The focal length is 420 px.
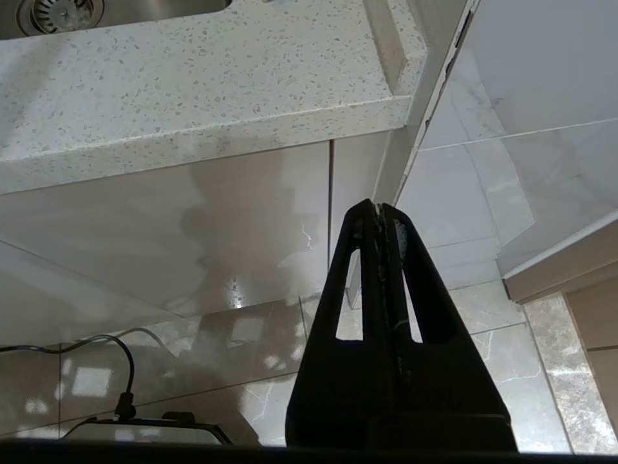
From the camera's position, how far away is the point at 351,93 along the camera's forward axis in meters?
0.272

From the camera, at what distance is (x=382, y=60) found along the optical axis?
0.902 ft

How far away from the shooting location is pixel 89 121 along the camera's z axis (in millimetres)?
277

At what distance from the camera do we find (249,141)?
0.954ft

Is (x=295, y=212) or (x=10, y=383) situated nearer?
(x=295, y=212)

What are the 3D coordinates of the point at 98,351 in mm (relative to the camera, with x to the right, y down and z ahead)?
(-505, 288, 1031)

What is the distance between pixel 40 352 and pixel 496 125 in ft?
3.776

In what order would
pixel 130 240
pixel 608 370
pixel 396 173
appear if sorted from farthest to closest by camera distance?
pixel 608 370
pixel 130 240
pixel 396 173

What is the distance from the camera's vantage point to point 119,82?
28.7 centimetres

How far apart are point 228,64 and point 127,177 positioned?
0.122 meters

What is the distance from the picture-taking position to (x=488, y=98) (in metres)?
0.261

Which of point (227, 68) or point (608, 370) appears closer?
point (227, 68)

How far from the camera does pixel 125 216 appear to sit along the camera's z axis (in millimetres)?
401

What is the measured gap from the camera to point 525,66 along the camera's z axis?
0.781 feet

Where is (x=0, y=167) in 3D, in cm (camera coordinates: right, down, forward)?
(-19.5, -4.1, 27.7)

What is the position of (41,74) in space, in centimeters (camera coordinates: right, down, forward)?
(-18.0, -10.6, 29.3)

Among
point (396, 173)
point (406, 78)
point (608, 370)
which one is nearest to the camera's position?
point (406, 78)

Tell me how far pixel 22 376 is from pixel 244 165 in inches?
40.41

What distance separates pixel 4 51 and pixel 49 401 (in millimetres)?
987

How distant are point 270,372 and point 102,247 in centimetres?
61.6

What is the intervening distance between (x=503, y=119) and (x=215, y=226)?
0.304 metres

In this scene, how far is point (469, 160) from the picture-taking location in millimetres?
347

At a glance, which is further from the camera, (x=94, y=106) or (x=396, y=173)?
(x=396, y=173)
